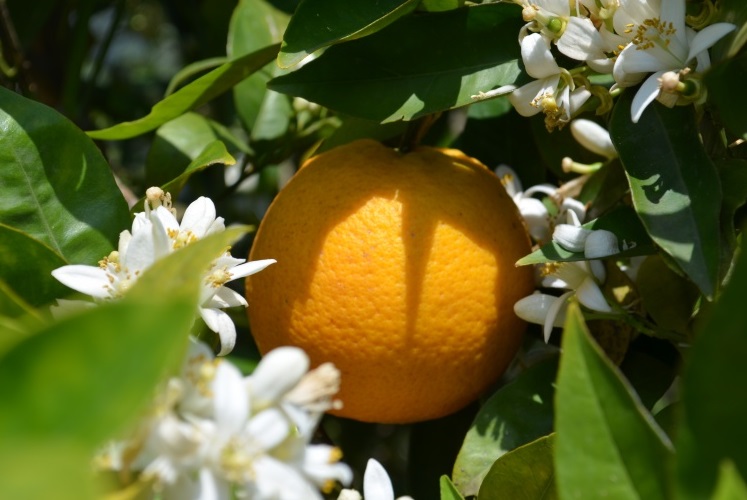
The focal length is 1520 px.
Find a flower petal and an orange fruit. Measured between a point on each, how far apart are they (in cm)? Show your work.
Flower petal: pixel (84, 279), depth ≈ 38.3 cm
Orange fruit: pixel (394, 278), depth ≈ 40.9 cm
Offset across the image ≈ 7.9 cm
Depth offset = 40.9 - 38.3 = 2.6 cm
Distance = √(offset across the image² + depth offset²) = √(7.9² + 2.6²) = 8.3 cm
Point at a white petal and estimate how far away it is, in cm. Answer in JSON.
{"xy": [277, 374], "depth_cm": 33.0}
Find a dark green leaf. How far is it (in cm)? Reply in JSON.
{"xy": [672, 185], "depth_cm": 39.1}
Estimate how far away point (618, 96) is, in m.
0.42
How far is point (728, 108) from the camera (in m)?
0.38
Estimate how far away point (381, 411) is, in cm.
43.4
